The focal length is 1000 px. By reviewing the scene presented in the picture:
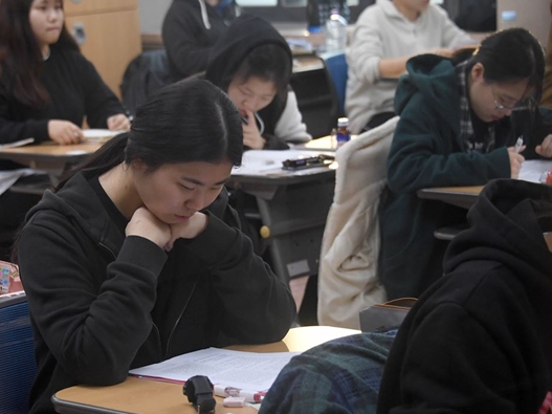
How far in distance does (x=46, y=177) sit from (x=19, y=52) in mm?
500

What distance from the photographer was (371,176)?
123 inches

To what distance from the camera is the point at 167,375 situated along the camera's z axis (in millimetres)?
1615

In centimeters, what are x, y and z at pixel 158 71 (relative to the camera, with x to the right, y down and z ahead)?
(-65, -74, 551)

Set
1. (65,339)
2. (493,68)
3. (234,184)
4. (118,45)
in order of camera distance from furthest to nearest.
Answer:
(118,45)
(234,184)
(493,68)
(65,339)

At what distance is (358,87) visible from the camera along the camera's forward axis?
15.7 feet

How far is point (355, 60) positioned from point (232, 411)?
3559 mm

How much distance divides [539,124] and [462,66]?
137cm

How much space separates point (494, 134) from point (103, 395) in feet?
6.28

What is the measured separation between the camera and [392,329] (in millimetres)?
1559

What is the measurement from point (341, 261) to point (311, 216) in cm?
52

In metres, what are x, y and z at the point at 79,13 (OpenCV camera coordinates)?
(-1.19, -1.17, 6.02)

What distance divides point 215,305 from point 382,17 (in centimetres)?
333

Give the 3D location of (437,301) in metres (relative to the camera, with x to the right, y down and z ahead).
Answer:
(0.18, 0.10, 1.11)

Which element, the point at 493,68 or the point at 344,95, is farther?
the point at 344,95

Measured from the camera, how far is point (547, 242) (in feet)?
3.55

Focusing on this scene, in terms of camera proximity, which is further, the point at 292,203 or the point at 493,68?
the point at 292,203

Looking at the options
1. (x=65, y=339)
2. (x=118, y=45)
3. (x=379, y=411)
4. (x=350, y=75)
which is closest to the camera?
(x=379, y=411)

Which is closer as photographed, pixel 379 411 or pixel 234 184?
pixel 379 411

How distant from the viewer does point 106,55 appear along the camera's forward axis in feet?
20.6

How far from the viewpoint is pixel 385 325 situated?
1.69 m

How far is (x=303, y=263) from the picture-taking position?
3.55 metres

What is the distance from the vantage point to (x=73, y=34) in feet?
19.8
